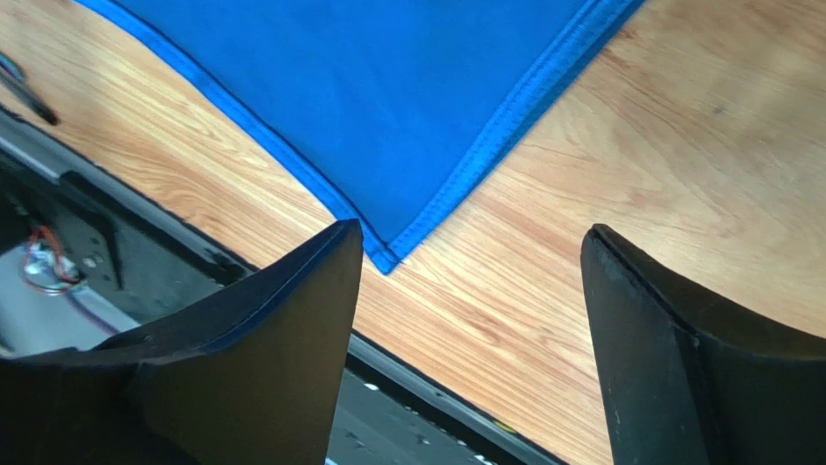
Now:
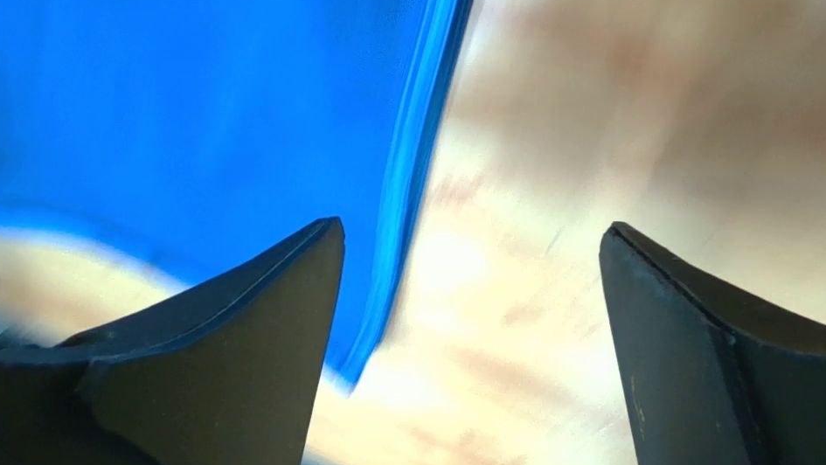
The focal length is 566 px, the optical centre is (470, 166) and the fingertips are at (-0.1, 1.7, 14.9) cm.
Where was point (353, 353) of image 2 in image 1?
[400, 240]
